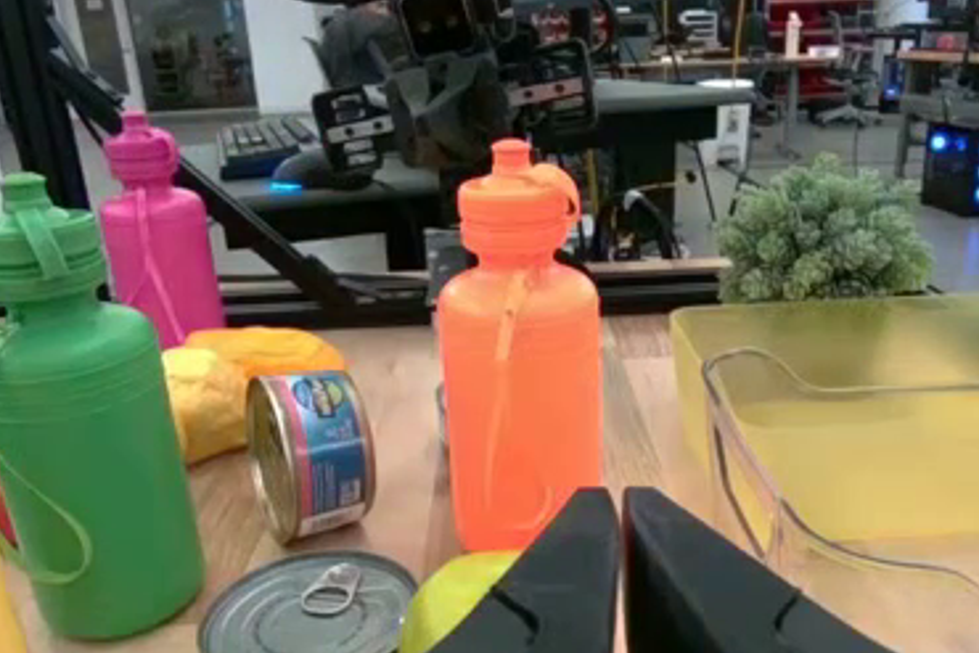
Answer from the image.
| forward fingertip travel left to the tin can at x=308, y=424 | 0.280 m. |
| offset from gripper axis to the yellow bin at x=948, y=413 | 0.180 m right / 0.100 m down. |
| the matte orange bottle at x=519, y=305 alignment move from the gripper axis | 0.017 m left / 0.036 m down. |
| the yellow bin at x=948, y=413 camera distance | 0.397 m. |
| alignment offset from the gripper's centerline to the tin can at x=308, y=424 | 0.119 m left / 0.110 m down. |
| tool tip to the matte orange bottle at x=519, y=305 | 0.231 m. |
